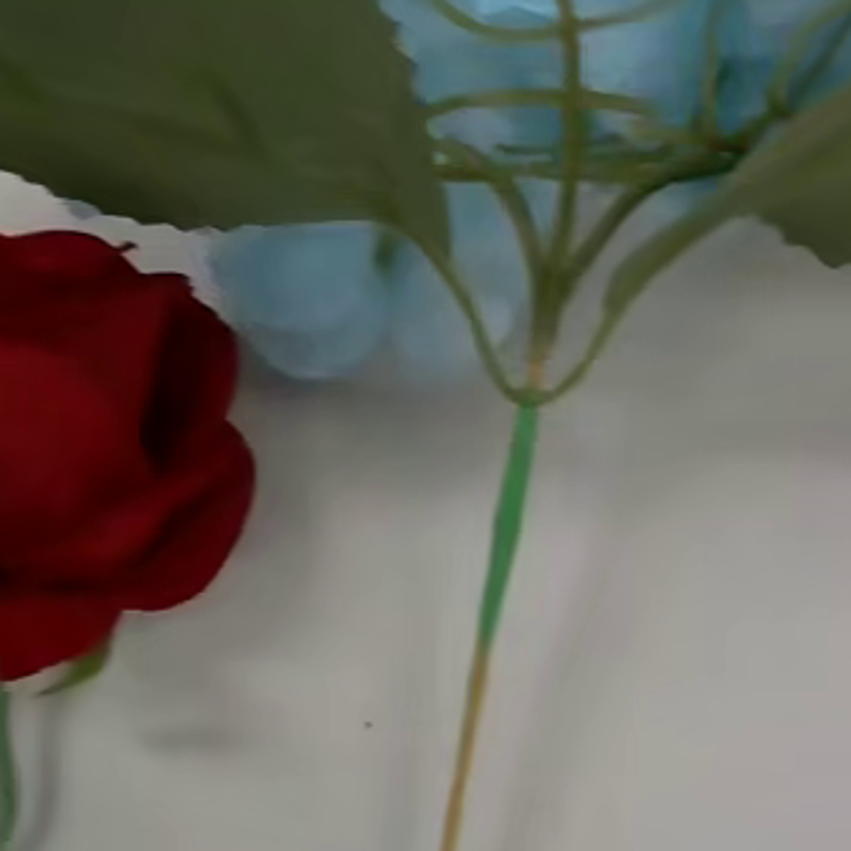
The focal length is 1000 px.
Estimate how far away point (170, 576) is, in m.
0.195
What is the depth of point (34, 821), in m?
0.222
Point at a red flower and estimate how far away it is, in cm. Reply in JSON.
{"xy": [18, 454], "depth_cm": 16.3}
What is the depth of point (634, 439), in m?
0.196
